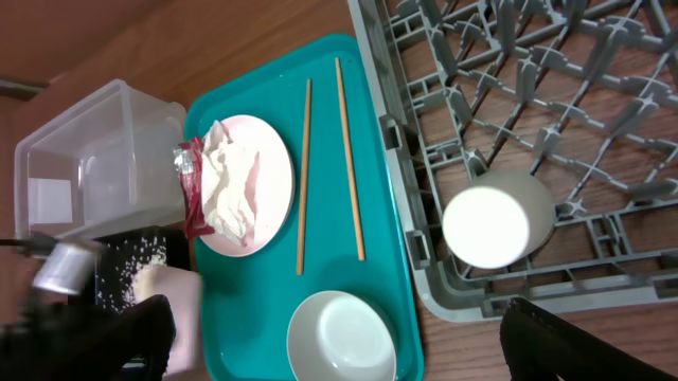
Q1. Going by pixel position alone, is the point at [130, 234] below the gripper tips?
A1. no

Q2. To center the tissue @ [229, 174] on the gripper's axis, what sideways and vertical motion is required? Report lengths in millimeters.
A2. 144 mm left, 100 mm down

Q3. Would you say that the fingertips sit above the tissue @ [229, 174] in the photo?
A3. no

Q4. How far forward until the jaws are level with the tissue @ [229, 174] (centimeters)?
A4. 35 cm

